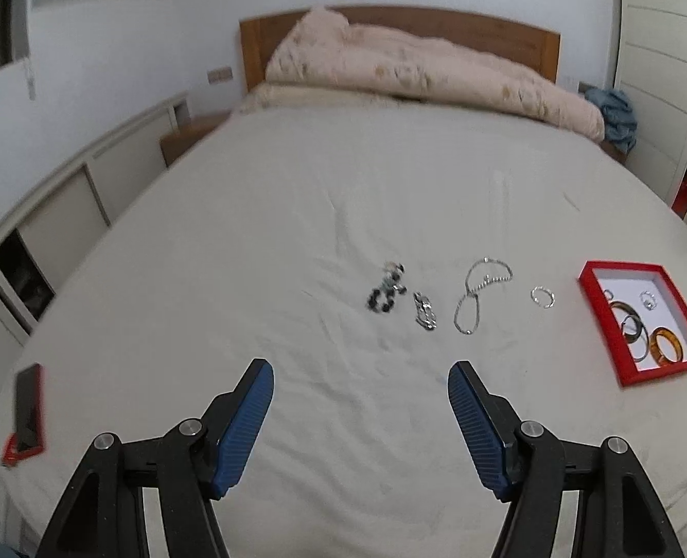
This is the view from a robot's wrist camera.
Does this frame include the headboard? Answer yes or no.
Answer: Yes
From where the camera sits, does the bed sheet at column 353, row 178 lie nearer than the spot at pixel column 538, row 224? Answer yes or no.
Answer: No
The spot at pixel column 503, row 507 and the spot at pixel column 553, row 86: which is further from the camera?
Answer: The spot at pixel column 553, row 86
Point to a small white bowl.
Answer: This photo doesn't show any small white bowl.
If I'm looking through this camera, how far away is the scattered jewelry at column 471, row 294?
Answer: Approx. 40.2 cm
